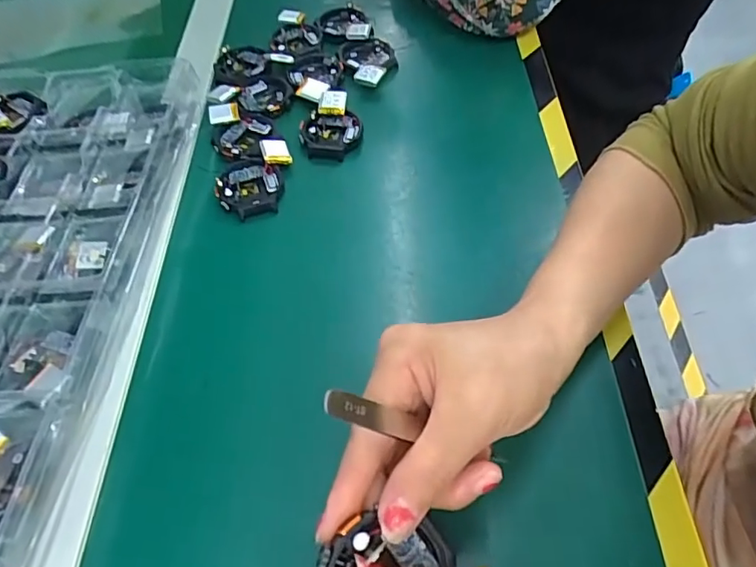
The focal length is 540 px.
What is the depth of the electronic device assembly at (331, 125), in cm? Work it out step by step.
Endpoints: (332, 90), (332, 159)
True size ≈ 5.6 cm
Size in the image = 159 − 90 = 69 px
Depth = focal length × true size / size in the image = 540 × 5.6 / 69 = 43.8 cm
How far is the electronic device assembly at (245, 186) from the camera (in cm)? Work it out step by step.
Endpoints: (214, 189), (284, 189)
True size ≈ 5.2 cm
Size in the image = 284 − 214 = 70 px
Depth = focal length × true size / size in the image = 540 × 5.2 / 70 = 40.1 cm
